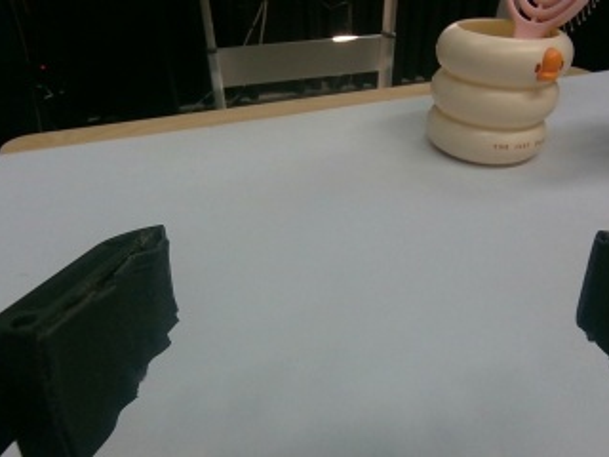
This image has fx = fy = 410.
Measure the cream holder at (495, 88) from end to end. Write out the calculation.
True size ~ 12.2 cm
Edges: (481, 161), (510, 24)
Size in pixels = sqrt((510 - 481)**2 + (161 - 24)**2) = 140 px
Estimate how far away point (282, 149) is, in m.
0.369
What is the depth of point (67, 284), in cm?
6.3
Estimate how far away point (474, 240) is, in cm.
26.3
